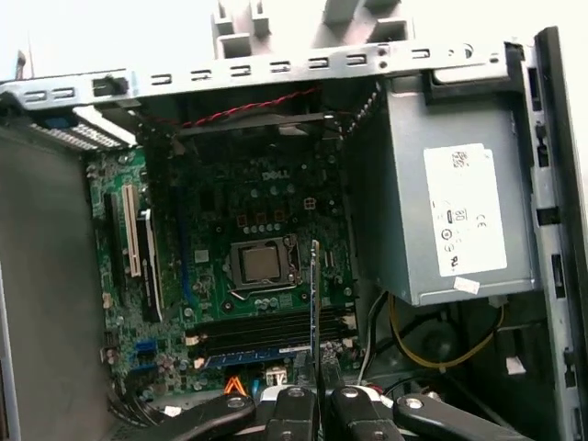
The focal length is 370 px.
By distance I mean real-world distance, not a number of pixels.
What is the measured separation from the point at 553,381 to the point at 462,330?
15.2cm

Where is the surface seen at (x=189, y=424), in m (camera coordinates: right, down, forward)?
(-0.028, 0.054, 0.098)

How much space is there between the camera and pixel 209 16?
1.206 feet

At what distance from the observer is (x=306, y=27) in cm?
36.8

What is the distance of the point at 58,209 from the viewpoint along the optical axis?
304mm

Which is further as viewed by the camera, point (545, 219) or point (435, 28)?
point (435, 28)

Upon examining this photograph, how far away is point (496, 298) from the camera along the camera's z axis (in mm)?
285

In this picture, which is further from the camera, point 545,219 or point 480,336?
point 480,336

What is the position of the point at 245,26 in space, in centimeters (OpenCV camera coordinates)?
(-4.7, -20.1, 36.4)

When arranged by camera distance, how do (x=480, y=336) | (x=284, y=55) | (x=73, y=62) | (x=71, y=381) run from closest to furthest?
(x=284, y=55), (x=71, y=381), (x=480, y=336), (x=73, y=62)

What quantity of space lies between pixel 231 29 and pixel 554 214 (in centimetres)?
31.8

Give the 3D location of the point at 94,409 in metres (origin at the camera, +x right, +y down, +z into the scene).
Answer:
(-0.174, 0.161, 0.315)

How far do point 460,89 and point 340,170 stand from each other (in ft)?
0.53

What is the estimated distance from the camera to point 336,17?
36.4 cm

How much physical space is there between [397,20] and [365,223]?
19.1cm

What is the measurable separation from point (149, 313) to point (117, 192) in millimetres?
134

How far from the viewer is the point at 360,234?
344mm

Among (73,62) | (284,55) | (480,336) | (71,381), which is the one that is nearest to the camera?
(284,55)

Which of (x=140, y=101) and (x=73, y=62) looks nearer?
(x=140, y=101)

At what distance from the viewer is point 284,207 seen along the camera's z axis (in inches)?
14.05

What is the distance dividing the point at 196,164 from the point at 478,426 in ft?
1.04

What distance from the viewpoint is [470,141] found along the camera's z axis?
222 mm

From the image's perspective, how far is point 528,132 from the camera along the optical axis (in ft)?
0.70
